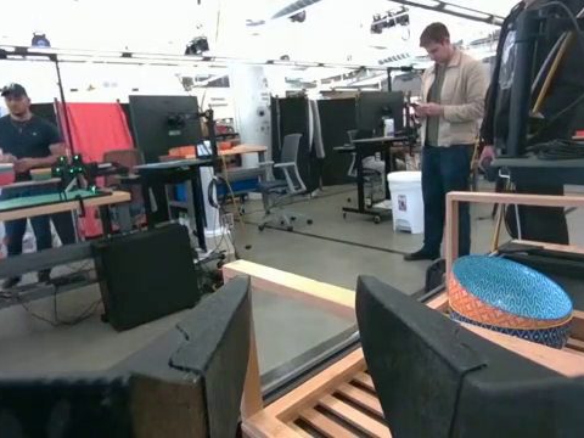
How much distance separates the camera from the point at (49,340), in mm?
2367 mm.
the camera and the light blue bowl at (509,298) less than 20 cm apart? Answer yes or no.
No.
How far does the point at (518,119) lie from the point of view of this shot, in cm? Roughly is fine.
112 cm.
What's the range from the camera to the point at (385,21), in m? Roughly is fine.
5.18 m.
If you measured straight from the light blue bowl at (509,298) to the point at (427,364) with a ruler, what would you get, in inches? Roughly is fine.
16 in.
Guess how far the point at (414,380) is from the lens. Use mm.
74 mm.
